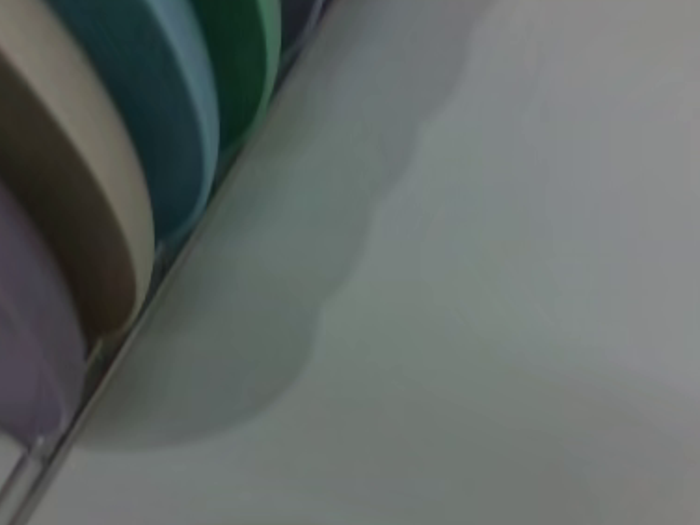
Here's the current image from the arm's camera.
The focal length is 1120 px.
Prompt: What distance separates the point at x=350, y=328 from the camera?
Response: Depth: 0.331 metres.

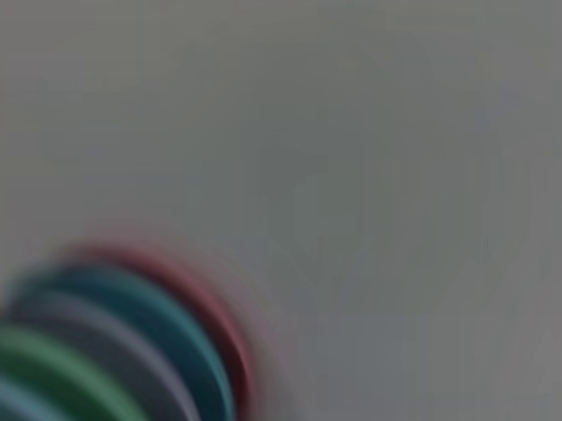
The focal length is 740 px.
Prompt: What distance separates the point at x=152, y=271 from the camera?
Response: Depth: 0.478 metres.

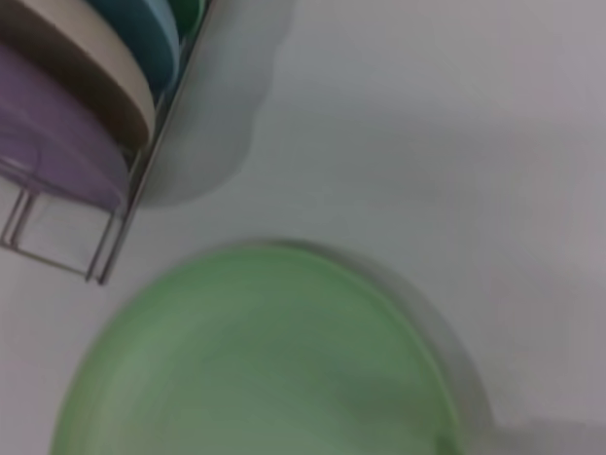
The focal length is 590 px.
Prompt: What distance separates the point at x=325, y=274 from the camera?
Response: Depth: 0.264 metres.

